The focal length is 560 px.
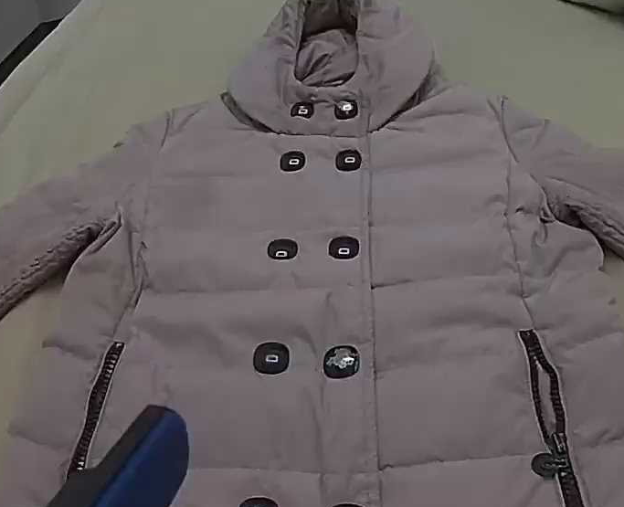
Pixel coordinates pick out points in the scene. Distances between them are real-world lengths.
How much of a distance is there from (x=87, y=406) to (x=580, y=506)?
0.350 metres

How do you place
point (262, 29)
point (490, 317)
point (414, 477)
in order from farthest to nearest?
point (262, 29), point (490, 317), point (414, 477)

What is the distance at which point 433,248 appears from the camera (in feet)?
1.488

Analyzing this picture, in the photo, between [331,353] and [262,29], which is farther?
[262,29]

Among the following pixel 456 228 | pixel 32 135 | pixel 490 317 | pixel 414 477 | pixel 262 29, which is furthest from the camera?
pixel 262 29

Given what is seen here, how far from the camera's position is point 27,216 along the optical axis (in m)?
0.556

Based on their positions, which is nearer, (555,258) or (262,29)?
(555,258)

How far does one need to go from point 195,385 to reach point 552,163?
0.401 meters

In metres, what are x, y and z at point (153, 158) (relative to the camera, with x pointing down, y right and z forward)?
(-0.105, -0.182, 0.612)

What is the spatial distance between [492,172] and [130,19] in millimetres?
751

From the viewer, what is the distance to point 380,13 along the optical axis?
693mm

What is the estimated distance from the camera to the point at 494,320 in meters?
0.383

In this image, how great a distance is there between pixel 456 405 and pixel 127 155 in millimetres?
462

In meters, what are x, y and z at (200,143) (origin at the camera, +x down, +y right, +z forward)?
(-0.122, -0.129, 0.618)

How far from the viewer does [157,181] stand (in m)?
0.577

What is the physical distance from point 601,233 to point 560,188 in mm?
66

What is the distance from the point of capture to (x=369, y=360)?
37.5 cm

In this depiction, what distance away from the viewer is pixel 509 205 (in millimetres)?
485

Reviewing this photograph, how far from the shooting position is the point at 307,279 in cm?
44.5

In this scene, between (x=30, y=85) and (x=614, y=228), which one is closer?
(x=614, y=228)

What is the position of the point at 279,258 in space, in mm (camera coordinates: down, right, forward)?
(4, -28, 466)

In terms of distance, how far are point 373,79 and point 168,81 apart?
0.291 meters

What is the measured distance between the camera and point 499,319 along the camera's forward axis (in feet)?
1.254
